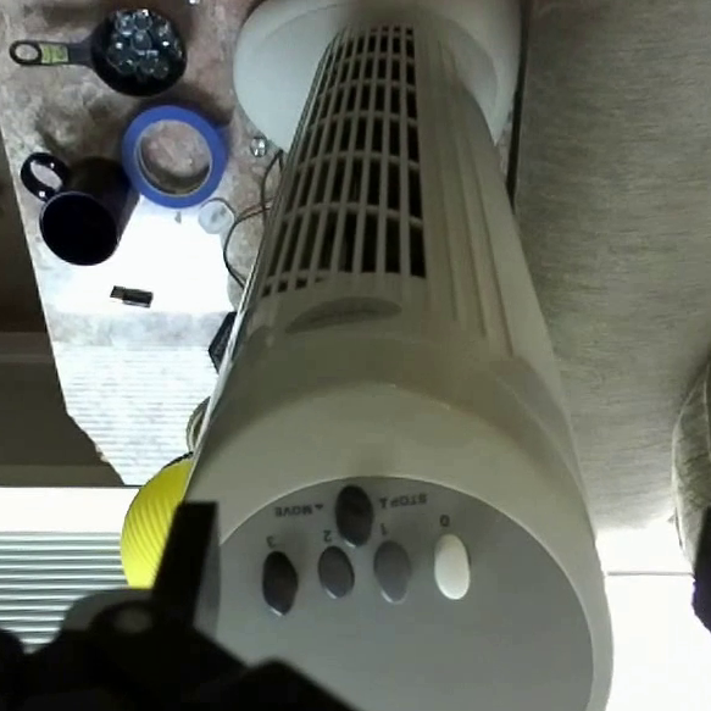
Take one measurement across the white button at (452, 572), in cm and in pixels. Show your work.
Actual size ≈ 1.9 cm
Opposite edges: (452, 534), (452, 599)
Apparent size = 599 − 534 = 65 px
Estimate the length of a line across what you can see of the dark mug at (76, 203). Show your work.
Actual size ≈ 10.7 cm
Opposite edges: (72, 262), (80, 161)
Apparent size = √((80 − 72)² + (262 − 161)²) = 101 px
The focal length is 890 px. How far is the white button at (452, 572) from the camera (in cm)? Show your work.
Distance from the camera = focal length × actual size / apparent size = 890 × 1.9 / 65 = 26.0 cm
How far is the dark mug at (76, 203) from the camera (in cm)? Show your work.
Distance from the camera = focal length × actual size / apparent size = 890 × 10.7 / 101 = 94.3 cm
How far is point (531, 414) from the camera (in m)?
0.280
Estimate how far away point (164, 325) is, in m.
1.074
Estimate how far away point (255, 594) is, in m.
0.284
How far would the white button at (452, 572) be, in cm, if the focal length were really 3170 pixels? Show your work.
Distance from the camera = focal length × actual size / apparent size = 3170 × 1.9 / 65 = 92.7 cm
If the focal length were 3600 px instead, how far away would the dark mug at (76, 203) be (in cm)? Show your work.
Distance from the camera = focal length × actual size / apparent size = 3600 × 10.7 / 101 = 381.4 cm
